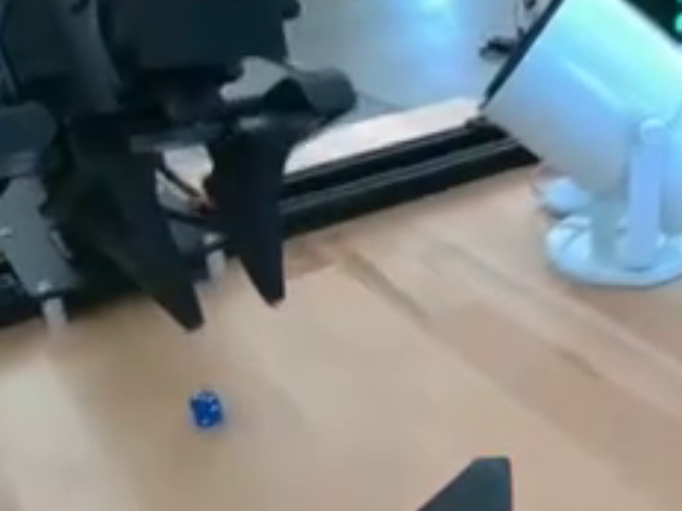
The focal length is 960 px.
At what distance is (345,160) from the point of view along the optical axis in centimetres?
78.6

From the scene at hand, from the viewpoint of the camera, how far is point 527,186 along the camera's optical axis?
0.76 m

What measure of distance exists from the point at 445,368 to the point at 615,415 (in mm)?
106

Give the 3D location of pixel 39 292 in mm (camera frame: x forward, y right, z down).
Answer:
(637, -180, 24)

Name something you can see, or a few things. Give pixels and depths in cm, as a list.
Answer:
- tiny blue die [207, 412]: 52.2 cm

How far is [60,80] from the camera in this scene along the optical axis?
0.42 meters

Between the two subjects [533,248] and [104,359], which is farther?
[533,248]

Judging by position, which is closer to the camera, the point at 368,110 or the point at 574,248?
the point at 574,248

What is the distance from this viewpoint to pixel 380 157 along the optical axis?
2.587 feet

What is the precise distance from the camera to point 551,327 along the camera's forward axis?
0.57 m

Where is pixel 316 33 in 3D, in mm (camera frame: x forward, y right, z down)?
(4464, -85, -982)

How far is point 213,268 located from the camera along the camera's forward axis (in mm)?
682

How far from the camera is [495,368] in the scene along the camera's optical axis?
1.761 ft

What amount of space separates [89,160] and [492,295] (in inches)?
11.41

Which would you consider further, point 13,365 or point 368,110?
point 368,110

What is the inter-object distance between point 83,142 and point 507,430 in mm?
240

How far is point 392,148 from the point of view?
0.81m
